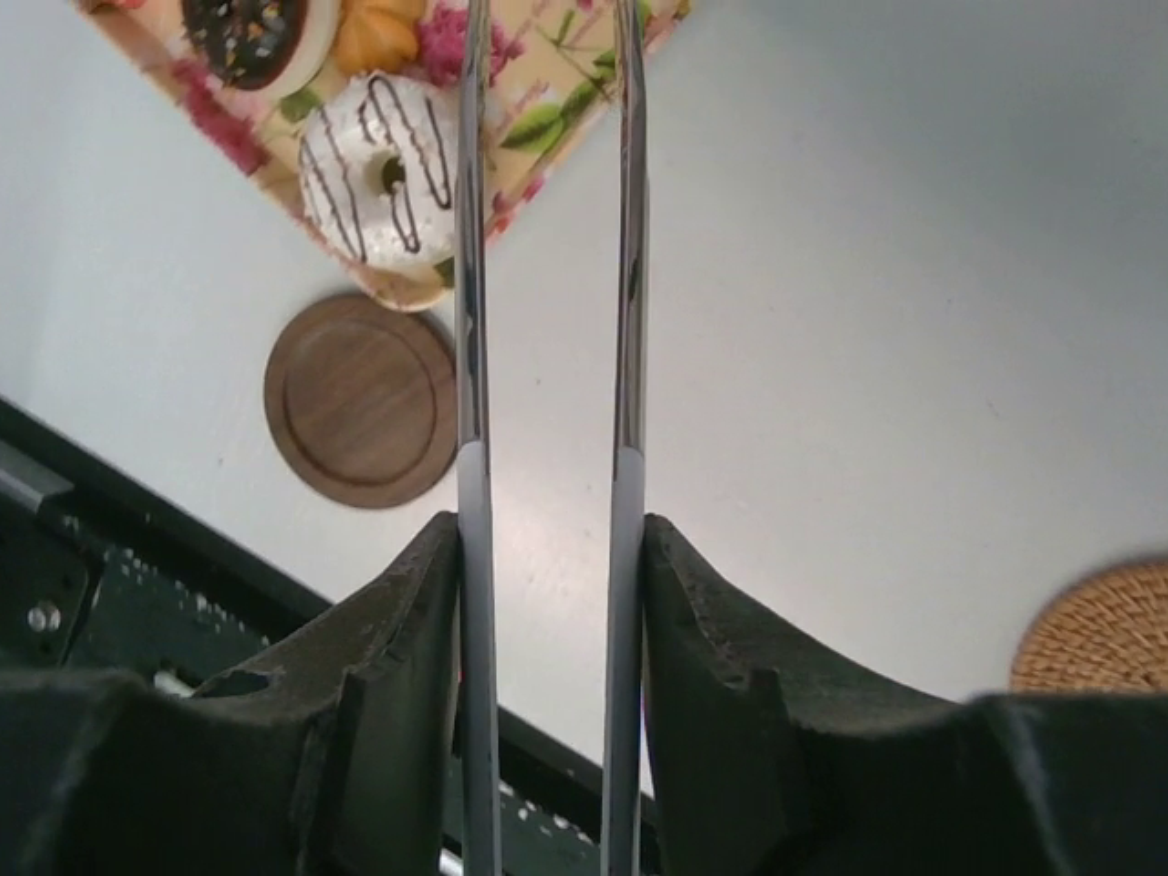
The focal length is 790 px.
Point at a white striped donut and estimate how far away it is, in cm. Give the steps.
Pixel: (376, 156)
Endpoints: (378, 73), (378, 271)
Size in pixels = 271 - 73 = 198 px
Physical size ≈ 6.7 cm
Depth = focal length × physical size / size in pixels = 790 × 6.7 / 198 = 26.7 cm
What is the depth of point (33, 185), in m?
0.344
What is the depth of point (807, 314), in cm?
28.5
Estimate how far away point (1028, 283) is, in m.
0.267
